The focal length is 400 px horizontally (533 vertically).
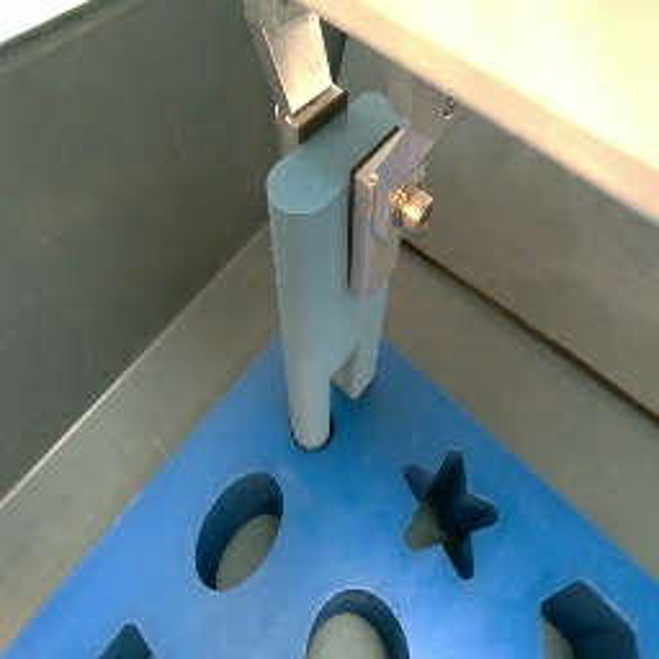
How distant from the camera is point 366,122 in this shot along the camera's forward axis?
0.425 ft

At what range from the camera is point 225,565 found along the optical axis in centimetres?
21.9

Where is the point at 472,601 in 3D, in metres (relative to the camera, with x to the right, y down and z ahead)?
(0.065, 0.089, 0.173)

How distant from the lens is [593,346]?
279 millimetres

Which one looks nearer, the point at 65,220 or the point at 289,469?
the point at 289,469

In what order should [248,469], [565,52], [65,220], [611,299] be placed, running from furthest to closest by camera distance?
[611,299], [65,220], [248,469], [565,52]

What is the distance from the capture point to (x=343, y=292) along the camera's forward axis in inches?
5.77

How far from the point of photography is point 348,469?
199 millimetres

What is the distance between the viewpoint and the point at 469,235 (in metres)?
0.312

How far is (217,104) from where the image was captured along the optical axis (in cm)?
27.8

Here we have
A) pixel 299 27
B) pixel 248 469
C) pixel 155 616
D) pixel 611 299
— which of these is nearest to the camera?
pixel 299 27

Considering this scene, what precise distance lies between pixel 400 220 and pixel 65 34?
0.647 ft

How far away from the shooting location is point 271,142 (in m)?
0.327

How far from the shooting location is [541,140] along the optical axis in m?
0.066

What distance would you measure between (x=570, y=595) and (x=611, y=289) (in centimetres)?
16.3

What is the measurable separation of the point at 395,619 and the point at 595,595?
91 mm

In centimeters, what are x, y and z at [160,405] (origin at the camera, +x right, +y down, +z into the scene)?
(-10.7, 3.8, 26.5)

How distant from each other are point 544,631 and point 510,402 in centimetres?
10.6

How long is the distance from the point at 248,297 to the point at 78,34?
0.517 ft

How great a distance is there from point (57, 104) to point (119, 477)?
160 mm

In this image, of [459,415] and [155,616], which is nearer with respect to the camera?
[155,616]

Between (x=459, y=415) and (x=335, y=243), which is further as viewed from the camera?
(x=459, y=415)

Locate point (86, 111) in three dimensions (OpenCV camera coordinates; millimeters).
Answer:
(-129, -89, 217)
